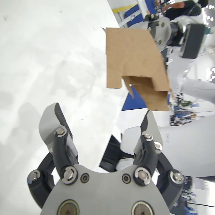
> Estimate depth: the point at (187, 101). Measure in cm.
~533.5 centimeters
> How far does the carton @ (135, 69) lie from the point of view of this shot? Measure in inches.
~5.3 inches
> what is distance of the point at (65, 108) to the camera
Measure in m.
~0.274 meters
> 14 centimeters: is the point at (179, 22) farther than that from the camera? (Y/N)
Y
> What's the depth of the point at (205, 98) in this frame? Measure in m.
~0.456 meters
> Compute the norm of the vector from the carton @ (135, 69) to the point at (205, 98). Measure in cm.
~54.4 centimeters
